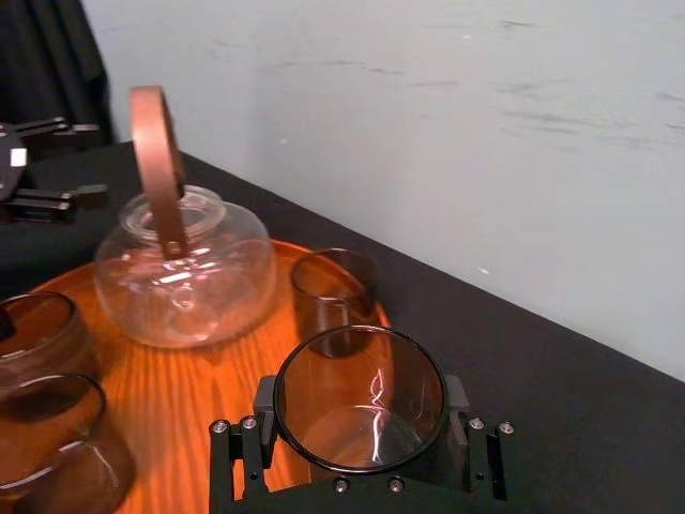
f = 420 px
Looking at this photo, what's the depth of the surface at (391, 421), in centimeters? -> 19.4
Depth to the surface at (240, 147), please. Give it in centimeters. -> 62.8
Along the viewing direction, how far away is the surface at (443, 82), in centimeters? -> 36.1
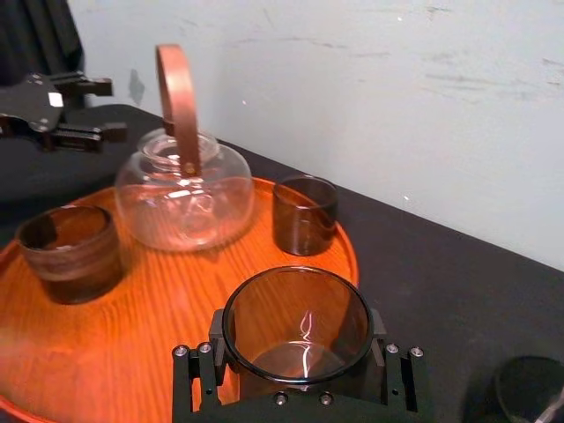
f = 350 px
Looking at this photo, what's the depth of the surface at (289, 294), in centimeters? -> 19.2
Depth to the surface at (183, 410), please. Give it in centimeters. -> 13.0
Along the viewing direction, how far away is the surface at (485, 342), in centimeters? -> 27.1
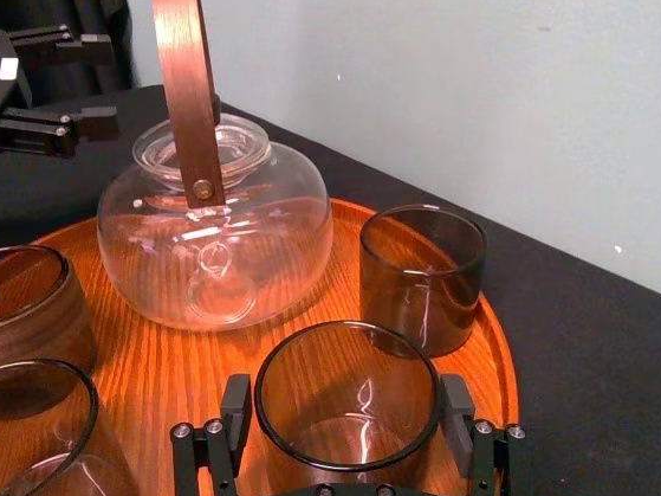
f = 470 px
Looking at this photo, what's the depth of the surface at (185, 127), in centimeters? -> 20.5
Depth to the surface at (643, 327), please. Give it in centimeters. -> 27.2
Along the viewing direction, how far away is the surface at (513, 14), in centimeters? -> 31.8
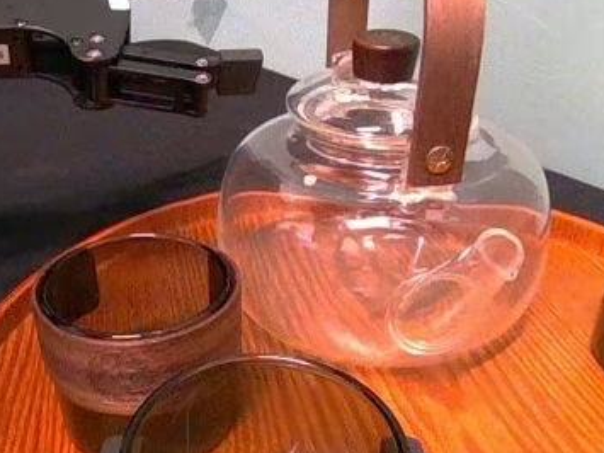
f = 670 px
Looking at this photo, what's the depth of the surface at (363, 67), in centimeters? -> 27.1
Depth to the surface at (89, 261), please. Give it in centimeters. -> 25.2
Along the viewing direction, how far away is the surface at (9, 438), in centimeters? -> 23.6
